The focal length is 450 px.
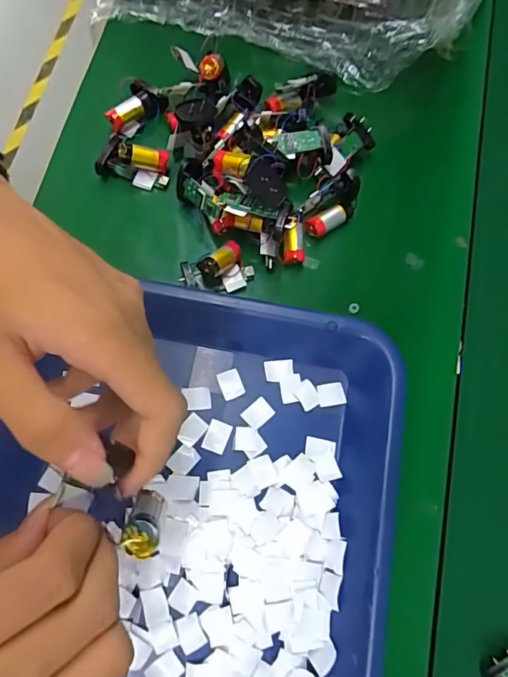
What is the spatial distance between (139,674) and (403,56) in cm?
47.6

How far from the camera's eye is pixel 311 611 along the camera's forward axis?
27.5cm

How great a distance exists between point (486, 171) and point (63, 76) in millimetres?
1385

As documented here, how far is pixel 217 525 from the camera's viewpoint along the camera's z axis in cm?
28.5

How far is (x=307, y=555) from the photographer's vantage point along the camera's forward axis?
0.930ft

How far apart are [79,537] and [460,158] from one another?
50.0 centimetres

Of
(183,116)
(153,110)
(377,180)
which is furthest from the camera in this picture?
(377,180)

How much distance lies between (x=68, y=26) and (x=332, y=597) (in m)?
1.635

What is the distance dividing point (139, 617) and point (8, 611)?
156 mm

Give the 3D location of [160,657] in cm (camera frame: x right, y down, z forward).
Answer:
(-5.5, 19.0, 26.9)

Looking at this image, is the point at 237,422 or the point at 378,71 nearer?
the point at 237,422

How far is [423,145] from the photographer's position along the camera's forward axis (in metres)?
0.478

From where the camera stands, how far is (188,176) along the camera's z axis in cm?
32.7

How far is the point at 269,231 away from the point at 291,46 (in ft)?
0.621

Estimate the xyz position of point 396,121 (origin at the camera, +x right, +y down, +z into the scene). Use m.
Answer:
(0.148, -0.226, 0.469)

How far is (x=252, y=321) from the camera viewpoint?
30.6 centimetres

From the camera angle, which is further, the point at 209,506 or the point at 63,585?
the point at 209,506

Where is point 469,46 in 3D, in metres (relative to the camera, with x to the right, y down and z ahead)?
(0.197, -0.267, 0.413)

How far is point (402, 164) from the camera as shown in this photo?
0.498 metres

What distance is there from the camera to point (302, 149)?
33.8 cm

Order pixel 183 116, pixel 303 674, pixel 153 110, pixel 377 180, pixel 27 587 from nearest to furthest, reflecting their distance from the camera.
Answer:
pixel 27 587 → pixel 303 674 → pixel 183 116 → pixel 153 110 → pixel 377 180

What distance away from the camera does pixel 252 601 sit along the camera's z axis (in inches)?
10.87

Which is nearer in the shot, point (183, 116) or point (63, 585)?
point (63, 585)
